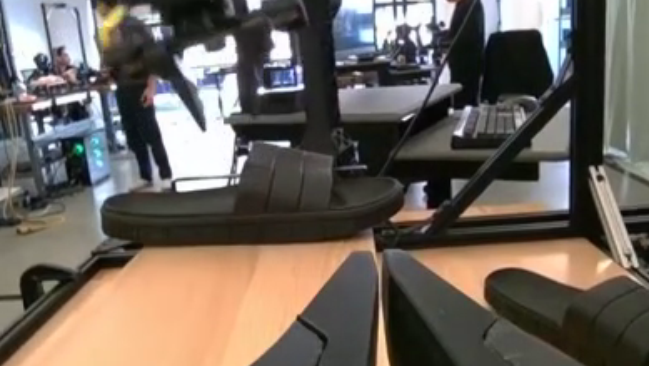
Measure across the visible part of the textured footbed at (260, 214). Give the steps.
Physical size ≈ 27.0 cm
Endpoints: (101, 225), (403, 205)
Apparent size = √((403 - 101)² + (225 - 205)²) = 303 px
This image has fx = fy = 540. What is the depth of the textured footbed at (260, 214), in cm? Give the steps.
Depth = focal length · physical size / apparent size = 540 · 27.0 / 303 = 48.1 cm
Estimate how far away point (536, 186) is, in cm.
100.4
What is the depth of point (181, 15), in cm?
47.1
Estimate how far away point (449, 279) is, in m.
0.693
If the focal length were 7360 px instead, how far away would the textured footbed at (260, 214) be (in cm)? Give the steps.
Depth = focal length · physical size / apparent size = 7360 · 27.0 / 303 = 655.8 cm
